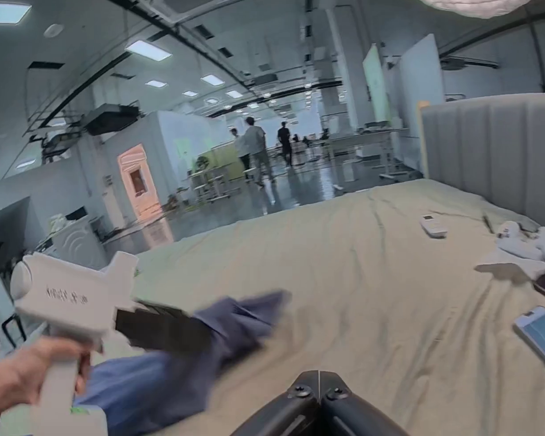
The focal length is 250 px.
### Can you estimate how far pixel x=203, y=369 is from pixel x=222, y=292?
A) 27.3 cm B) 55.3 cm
A) 27.3 cm

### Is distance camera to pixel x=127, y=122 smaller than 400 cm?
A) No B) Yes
A) No

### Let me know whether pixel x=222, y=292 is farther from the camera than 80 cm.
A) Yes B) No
B) No

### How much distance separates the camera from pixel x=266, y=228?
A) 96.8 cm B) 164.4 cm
A) 96.8 cm

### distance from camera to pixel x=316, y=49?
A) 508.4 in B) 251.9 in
B) 251.9 in

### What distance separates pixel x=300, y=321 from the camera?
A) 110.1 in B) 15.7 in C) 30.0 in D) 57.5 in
B) 15.7 in

